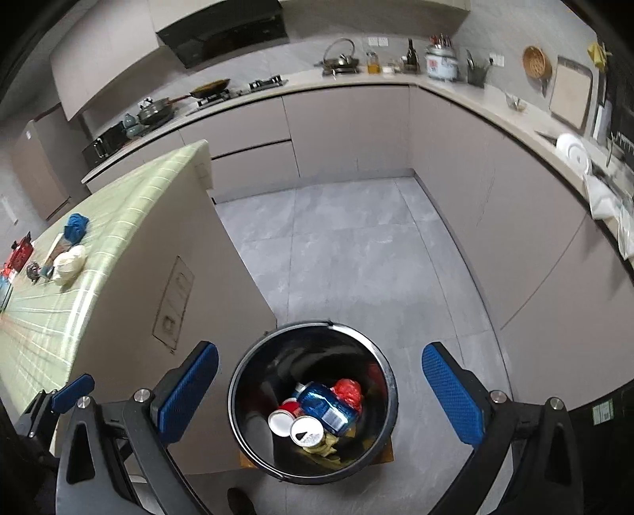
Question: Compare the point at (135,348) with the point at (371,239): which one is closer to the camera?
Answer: the point at (135,348)

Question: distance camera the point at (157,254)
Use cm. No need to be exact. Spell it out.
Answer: thirty-seven centimetres

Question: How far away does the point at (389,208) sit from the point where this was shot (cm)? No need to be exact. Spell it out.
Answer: one hundred fifty centimetres

